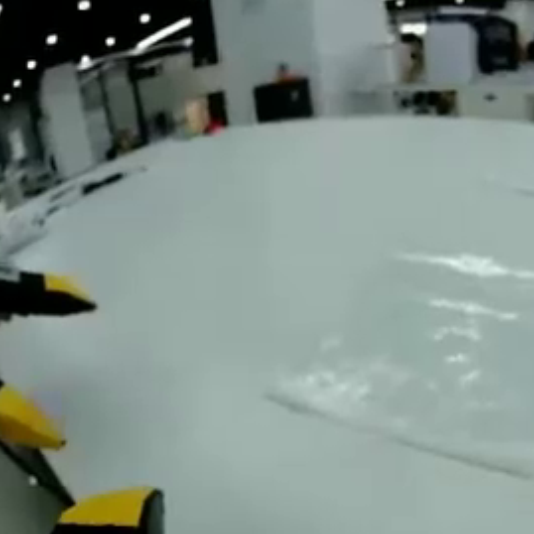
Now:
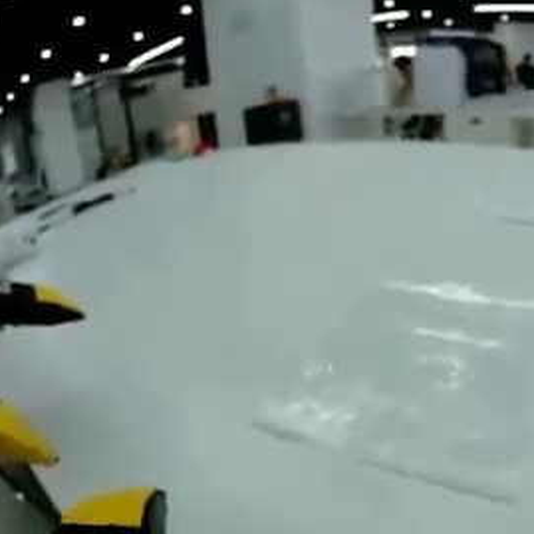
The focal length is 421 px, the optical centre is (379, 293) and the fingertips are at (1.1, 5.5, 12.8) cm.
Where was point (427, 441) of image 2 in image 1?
[443, 415]
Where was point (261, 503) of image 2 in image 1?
[272, 478]
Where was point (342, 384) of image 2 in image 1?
[357, 357]
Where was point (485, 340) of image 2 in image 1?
[502, 312]
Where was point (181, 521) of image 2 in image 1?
[190, 498]
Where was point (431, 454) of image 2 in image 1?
[446, 429]
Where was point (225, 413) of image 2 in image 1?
[237, 388]
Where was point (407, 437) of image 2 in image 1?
[423, 411]
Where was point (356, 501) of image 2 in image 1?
[370, 476]
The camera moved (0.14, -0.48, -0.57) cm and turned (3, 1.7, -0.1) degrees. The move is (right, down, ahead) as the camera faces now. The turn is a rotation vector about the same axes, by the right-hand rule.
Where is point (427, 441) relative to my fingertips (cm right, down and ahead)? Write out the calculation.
In image 1: (443, 415)
Lens distortion: small
Without the rotation = (443, 415) rotated by (-3, -1.7, 0.1) degrees = (431, 439)
Shift in x = 431 - 427 = 4 px, too small to triangulate
Depth by eye ≈ 23.7 cm
Right of the camera ≈ 2.9 cm
Down from the camera ≈ 8.8 cm
From the fingertips = (right, down, depth) - fingertips = (2.9, 8.8, 23.7) - (1.1, 5.5, 12.8) = (1.8, 3.3, 10.9) cm
Between the fingers? no
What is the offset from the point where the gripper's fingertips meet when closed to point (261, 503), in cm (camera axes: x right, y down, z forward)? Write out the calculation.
In image 1: (272, 478)
Lens distortion: too large to triangulate
Depth by eye ≈ 20.2 cm
Right of the camera ≈ -6.4 cm
Down from the camera ≈ 11.4 cm
From the fingertips = (right, down, depth) - fingertips = (-6.4, 11.4, 20.2) - (1.1, 5.5, 12.8) = (-7.5, 5.9, 7.4) cm
Between the fingers? no
